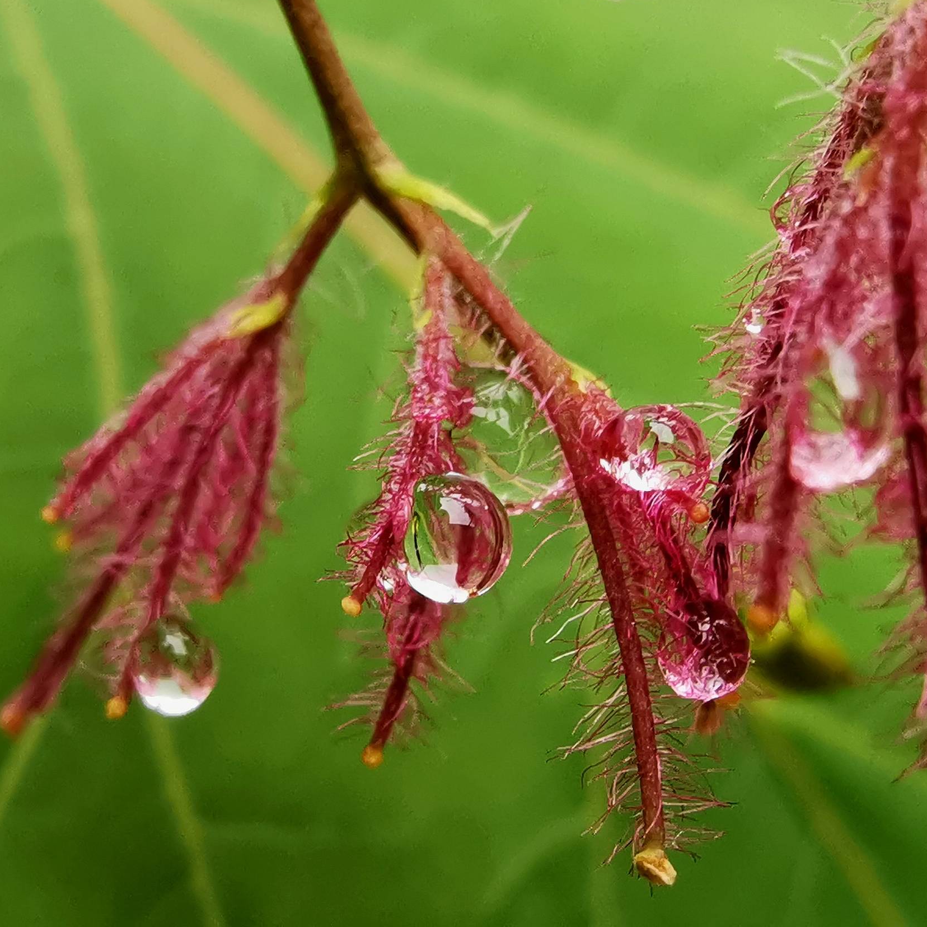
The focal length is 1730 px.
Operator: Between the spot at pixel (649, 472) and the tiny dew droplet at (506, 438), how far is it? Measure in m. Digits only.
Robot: 0.003
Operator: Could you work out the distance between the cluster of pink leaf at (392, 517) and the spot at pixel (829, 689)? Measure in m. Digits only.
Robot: 0.018
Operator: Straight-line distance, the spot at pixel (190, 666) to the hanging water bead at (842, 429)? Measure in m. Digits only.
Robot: 0.015
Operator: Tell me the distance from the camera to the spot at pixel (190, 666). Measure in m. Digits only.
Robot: 0.037
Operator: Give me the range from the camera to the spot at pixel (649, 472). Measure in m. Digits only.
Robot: 0.032
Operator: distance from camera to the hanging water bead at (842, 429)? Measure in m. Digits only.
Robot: 0.029
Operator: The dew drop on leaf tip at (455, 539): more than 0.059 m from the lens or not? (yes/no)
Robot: No.
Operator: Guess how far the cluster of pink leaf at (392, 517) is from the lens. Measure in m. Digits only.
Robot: 0.033
